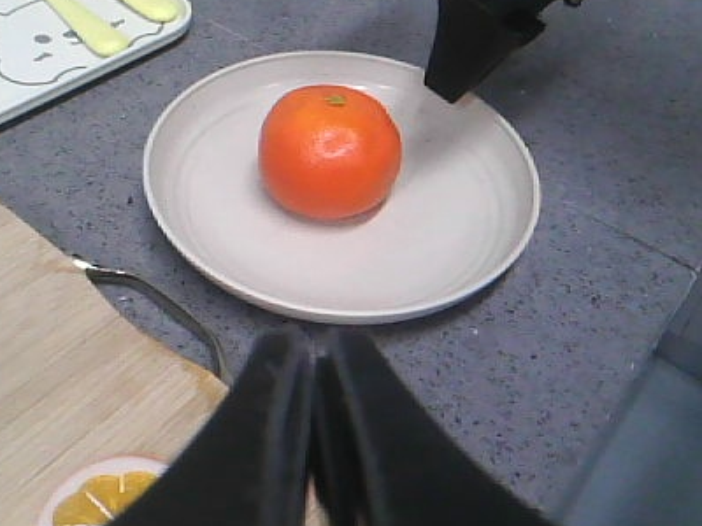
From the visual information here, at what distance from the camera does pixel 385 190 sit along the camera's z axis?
424 mm

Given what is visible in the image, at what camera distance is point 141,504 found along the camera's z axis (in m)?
0.08

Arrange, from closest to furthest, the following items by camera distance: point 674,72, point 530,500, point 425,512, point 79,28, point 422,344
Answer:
point 425,512 < point 530,500 < point 422,344 < point 79,28 < point 674,72

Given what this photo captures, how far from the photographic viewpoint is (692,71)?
565mm

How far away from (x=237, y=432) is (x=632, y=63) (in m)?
0.53

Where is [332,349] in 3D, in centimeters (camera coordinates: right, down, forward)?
(-0.3, 1.2, 11.6)

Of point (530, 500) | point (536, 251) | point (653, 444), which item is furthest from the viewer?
point (653, 444)

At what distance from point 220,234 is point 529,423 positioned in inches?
6.65

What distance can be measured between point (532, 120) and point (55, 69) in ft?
0.94

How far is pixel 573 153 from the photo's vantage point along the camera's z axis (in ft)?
1.63

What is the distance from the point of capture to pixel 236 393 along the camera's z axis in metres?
0.10

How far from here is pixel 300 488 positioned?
4.08 inches

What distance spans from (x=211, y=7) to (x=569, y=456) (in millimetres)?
373

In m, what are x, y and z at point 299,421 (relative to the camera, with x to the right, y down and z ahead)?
(-0.006, 0.019, 0.107)

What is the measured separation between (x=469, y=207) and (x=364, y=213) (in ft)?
0.18

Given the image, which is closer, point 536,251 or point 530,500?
point 530,500

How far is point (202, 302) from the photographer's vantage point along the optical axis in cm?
39.7

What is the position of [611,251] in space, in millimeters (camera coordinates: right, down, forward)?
(132, -6, 444)

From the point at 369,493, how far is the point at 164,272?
33.9cm

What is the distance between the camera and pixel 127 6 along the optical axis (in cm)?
54.8

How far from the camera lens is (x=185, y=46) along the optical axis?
1.750ft

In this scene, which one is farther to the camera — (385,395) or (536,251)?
(536,251)

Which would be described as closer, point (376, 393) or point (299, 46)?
point (376, 393)
